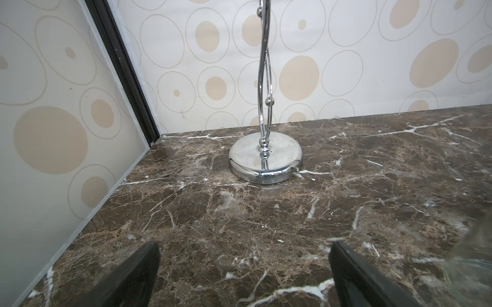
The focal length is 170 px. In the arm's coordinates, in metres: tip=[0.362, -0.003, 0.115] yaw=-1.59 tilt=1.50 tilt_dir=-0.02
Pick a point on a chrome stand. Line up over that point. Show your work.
Chrome stand: at (267, 163)
Where the gripper would land: below the image
Error right in the image ≈ 0.033 m
Error up in the image ≈ 0.195 m
Image right, in the arm's axes = (cos(yaw), sin(yaw)) = (cos(-1.59), sin(-1.59)) = (-0.019, -1.000)
Image up, in the arm's axes = (-sin(yaw), cos(yaw)) = (1.000, -0.019)
Move = error right × image right + error up × image up = 0.033 × (-0.019, -1.000) + 0.195 × (1.000, -0.019) = (0.194, -0.037) m
Goal = tip + move = (0.362, -0.003) + (0.194, -0.037) = (0.556, -0.040) m
Distance to move = √(0.194² + (-0.037)²) = 0.197 m
Lined up to begin with (within 0.02 m)? 0.197 ≥ 0.02, so no
